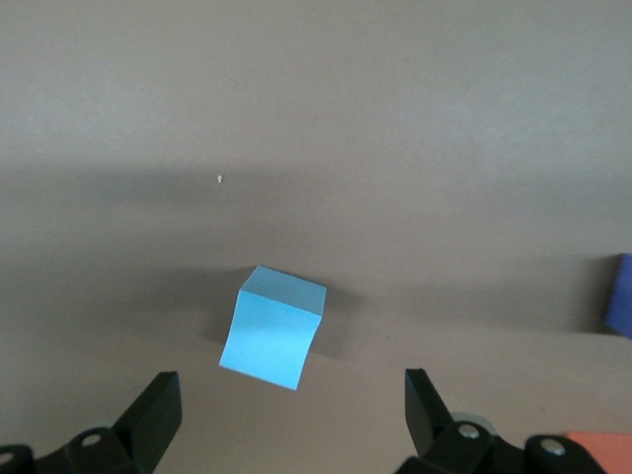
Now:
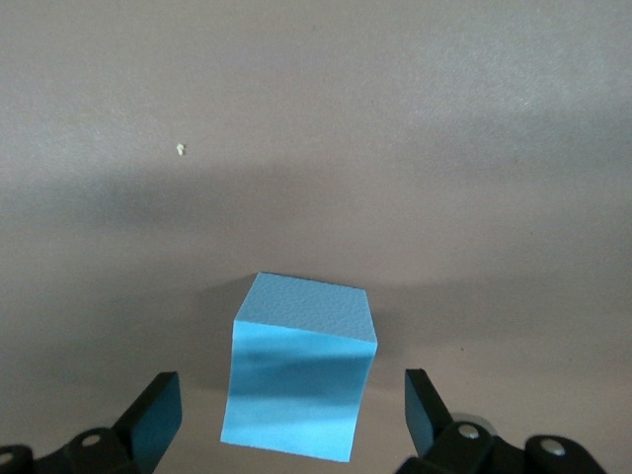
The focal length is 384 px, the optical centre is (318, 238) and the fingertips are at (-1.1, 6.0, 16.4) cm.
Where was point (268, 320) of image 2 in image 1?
[259, 293]
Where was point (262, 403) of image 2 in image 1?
[247, 343]
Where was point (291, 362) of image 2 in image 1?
[267, 320]
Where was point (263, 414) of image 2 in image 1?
[246, 351]
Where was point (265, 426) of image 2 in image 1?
[246, 359]
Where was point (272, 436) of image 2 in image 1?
[249, 366]
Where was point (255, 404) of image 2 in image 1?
[243, 344]
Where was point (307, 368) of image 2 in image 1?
[278, 326]
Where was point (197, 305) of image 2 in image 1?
[210, 282]
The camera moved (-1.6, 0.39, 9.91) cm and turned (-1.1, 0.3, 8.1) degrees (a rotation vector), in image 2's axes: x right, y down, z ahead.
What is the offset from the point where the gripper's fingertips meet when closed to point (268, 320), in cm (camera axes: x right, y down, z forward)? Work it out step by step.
In image 1: (259, 293)
Lens distortion: small
With the camera's turn undone = (259, 293) rotated by (1.1, -0.3, -8.1) degrees = (265, 293)
Shift in y = 293 − 320 = -27 px
Pixels from centre = 293 − 238 = 55 px
Depth = (focal length × move down − pixels from centre × move ahead) ÷ shift = (384 × 0.39 − 55 × 9.91) ÷ (-27) = (149.76 − 545.05) ÷ (-27) = -395.29 ÷ (-27) = 14.6 cm
Right of the camera = (x − centre x) × depth ÷ focal length = (268 − 318) × 14.6 ÷ 384 = -1.9 cm
Down from the camera = (y − centre y) × depth ÷ focal length = (320 − 238) × 14.6 ÷ 384 = 3.1 cm
Offset = (right, down, depth) − fingertips = (-1.9, 3.1, 14.6) − (-1.1, 6.0, 16.4) = (-0.8, -2.9, -1.8) cm
Between the fingers? no
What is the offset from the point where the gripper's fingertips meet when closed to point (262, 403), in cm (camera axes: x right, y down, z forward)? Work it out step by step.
In image 1: (247, 343)
Lens distortion: small
With the camera's turn undone = (247, 343) rotated by (1.1, -0.3, -8.1) degrees = (260, 344)
Shift in y = 344 − 403 = -59 px
Pixels from centre = 344 − 238 = 106 px
Depth = (focal length × move down − pixels from centre × move ahead) ÷ shift = (384 × 0.39 − 106 × 9.91) ÷ (-59) = (149.76 − 1050.46) ÷ (-59) = -900.7 ÷ (-59) = 15.3 cm
Right of the camera = (x − centre x) × depth ÷ focal length = (262 − 318) × 15.3 ÷ 384 = -2.2 cm
Down from the camera = (y − centre y) × depth ÷ focal length = (403 − 238) × 15.3 ÷ 384 = 6.6 cm
Offset = (right, down, depth) − fingertips = (-2.2, 6.6, 15.3) − (-1.1, 6.0, 16.4) = (-1.1, 0.6, -1.1) cm
Between the fingers? yes
